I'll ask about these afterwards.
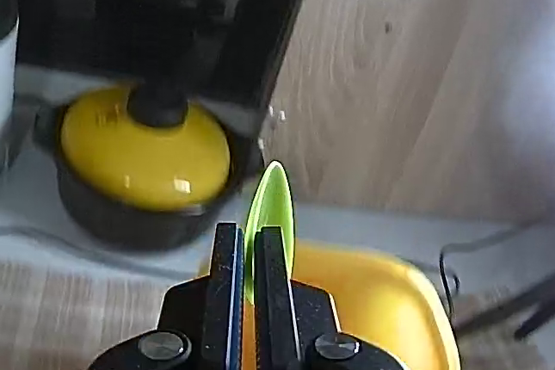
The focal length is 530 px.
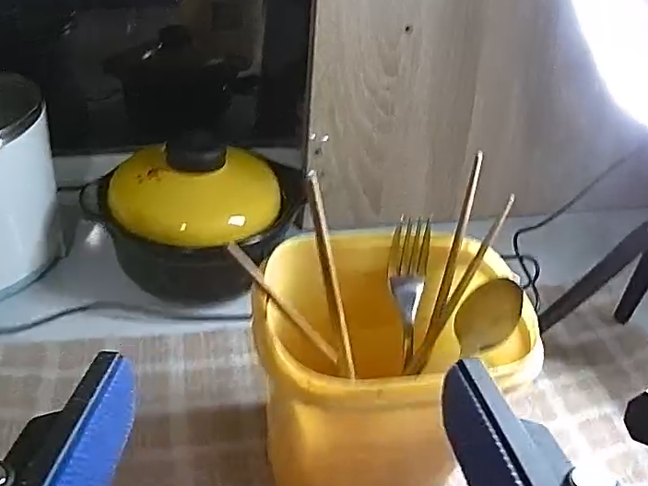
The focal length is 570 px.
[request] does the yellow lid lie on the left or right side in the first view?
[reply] left
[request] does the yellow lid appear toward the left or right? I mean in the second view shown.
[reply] left
